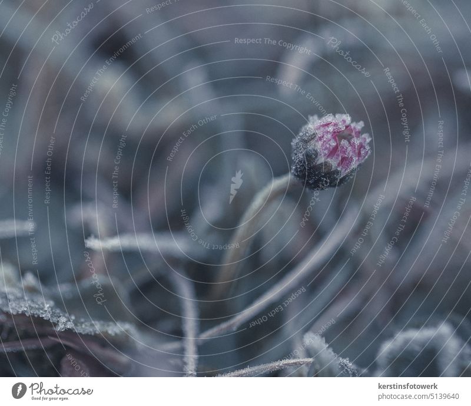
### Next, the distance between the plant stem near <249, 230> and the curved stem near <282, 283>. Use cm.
0.9 cm

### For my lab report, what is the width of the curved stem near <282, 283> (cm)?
0.2 cm

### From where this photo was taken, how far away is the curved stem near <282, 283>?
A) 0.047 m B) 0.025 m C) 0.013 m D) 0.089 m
D

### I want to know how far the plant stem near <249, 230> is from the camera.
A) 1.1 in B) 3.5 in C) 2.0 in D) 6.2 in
B

